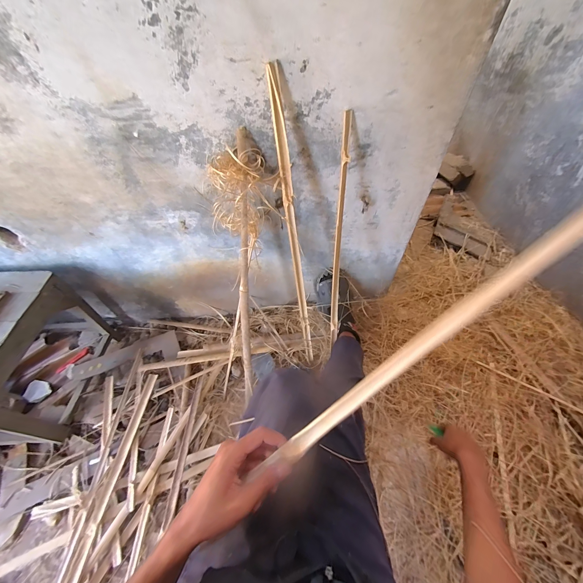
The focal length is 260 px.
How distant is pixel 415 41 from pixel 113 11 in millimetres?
518

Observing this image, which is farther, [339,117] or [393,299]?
[393,299]

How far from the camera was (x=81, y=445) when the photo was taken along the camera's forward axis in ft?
2.995

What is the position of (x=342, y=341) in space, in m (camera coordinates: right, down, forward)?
(0.167, 0.164, 0.863)

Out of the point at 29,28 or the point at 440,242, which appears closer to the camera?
the point at 29,28

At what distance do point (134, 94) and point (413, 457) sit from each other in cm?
119.8

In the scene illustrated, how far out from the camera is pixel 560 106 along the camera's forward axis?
3.414ft

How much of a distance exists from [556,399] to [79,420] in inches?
63.25

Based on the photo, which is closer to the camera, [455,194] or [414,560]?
[414,560]

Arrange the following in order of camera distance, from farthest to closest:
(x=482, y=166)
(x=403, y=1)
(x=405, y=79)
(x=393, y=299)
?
(x=482, y=166) > (x=393, y=299) > (x=405, y=79) > (x=403, y=1)

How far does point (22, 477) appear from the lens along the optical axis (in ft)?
2.708

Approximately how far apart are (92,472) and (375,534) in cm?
86.8

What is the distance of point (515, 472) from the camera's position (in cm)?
74.6

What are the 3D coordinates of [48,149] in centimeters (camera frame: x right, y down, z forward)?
(-55.1, -32.2, 59.6)

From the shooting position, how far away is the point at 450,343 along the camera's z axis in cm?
93.8

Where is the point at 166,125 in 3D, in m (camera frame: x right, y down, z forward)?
(-0.270, -0.357, 0.566)

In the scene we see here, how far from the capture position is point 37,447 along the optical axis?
883mm

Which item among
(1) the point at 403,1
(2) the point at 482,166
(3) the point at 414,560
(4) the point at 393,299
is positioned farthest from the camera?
(2) the point at 482,166

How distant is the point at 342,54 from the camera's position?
1.597ft

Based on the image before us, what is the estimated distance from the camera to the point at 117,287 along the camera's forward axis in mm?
1033

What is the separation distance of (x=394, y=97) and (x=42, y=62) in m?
0.671

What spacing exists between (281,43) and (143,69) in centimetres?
26.0

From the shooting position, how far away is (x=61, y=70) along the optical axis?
1.612ft
